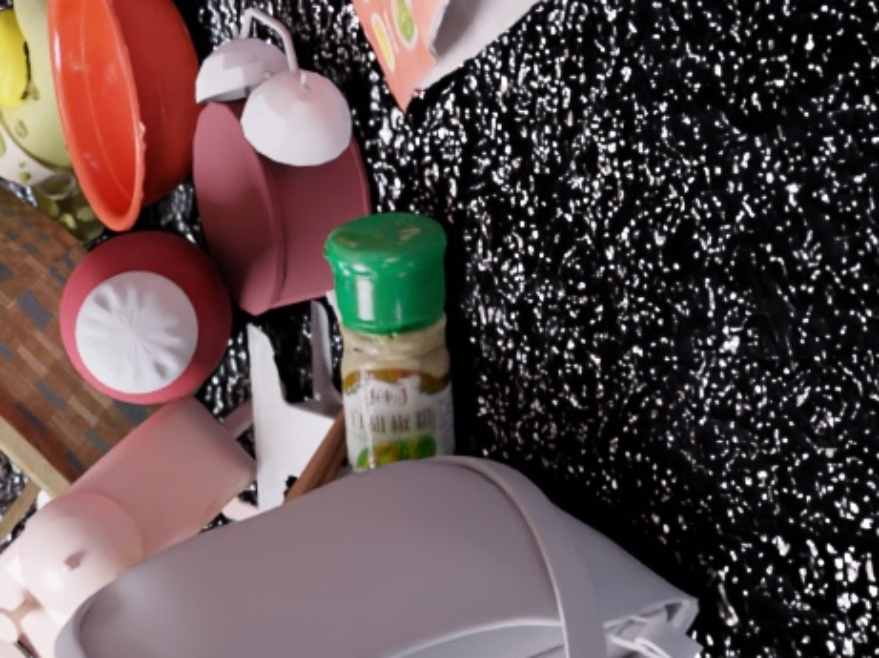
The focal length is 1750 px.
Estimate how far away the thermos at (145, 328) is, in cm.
73.1
